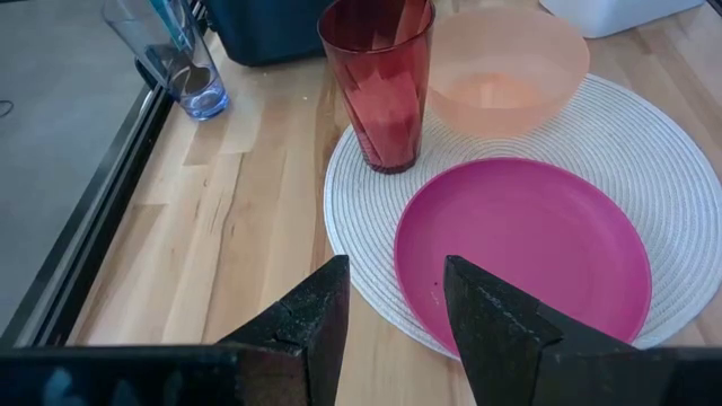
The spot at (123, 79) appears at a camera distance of 80.6 in.
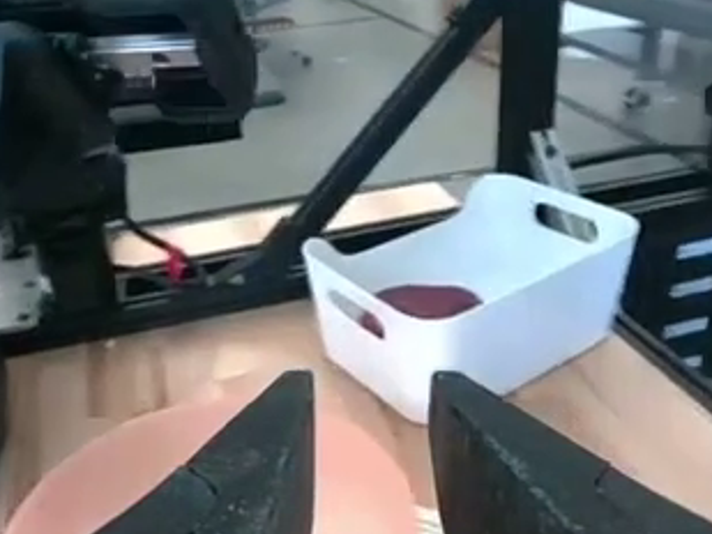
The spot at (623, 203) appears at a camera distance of 26.5 in.
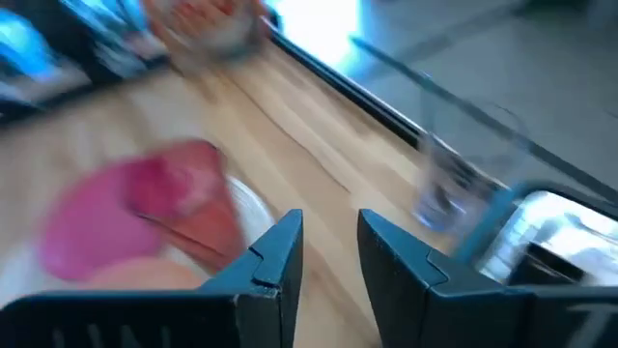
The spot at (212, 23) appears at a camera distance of 25.8 in.
